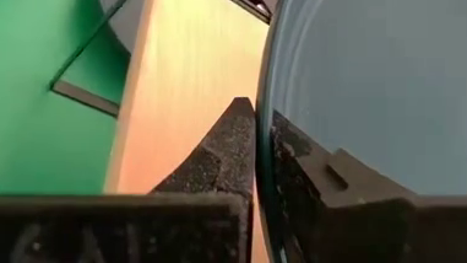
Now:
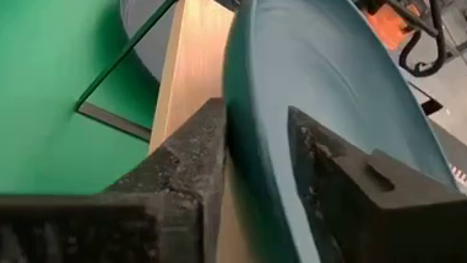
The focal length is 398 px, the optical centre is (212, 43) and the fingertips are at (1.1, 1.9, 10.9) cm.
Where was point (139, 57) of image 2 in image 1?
[115, 32]
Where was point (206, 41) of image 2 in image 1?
[179, 14]
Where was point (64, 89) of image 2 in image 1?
[40, 65]
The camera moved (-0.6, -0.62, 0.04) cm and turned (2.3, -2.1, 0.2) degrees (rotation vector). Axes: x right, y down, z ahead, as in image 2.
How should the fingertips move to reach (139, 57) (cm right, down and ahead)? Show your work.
In image 1: (115, 32)
Lens distortion: small
Without the rotation = (115, 32) rotated by (-2.3, 2.1, -0.2) degrees = (130, 48)
Disparity in x = 130 - 139 = -9 px, too small to triangulate
Depth by eye ≈ 33.6 cm
Right of the camera = (x - centre x) * depth / focal length = (139 - 212) * 33.6 / 398 = -6.2 cm
Down from the camera = (y - centre y) * depth / focal length = (57 - 43) * 33.6 / 398 = 1.2 cm
From the fingertips = (right, down, depth) - fingertips = (-6.2, 1.2, 33.6) - (1.1, 1.9, 10.9) = (-7.3, -0.7, 22.7) cm
Would the fingertips close on that exact spot? no
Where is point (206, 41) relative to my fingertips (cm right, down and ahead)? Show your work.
In image 1: (179, 14)
Lens distortion: small
Without the rotation = (179, 14) rotated by (-2.3, 2.1, -0.2) degrees = (194, 30)
Disparity in x = 194 - 206 = -12 px
Pixels from centre = 194 - 212 = -18 px
Depth = (focal length * move right - pixels from centre * move ahead) / disparity = (398 * (-0.6) - (-18) * 0.04) / (-12) = (-238.8 - (-0.72)) / (-12) = -238.08 / (-12) = 19.8 cm
Right of the camera = (x - centre x) * depth / focal length = (206 - 212) * 19.8 / 398 = -0.3 cm
Down from the camera = (y - centre y) * depth / focal length = (41 - 43) * 19.8 / 398 = -0.1 cm
From the fingertips = (right, down, depth) - fingertips = (-0.3, -0.1, 19.8) - (1.1, 1.9, 10.9) = (-1.4, -2.0, 8.9) cm
Would the fingertips close on that exact spot? no
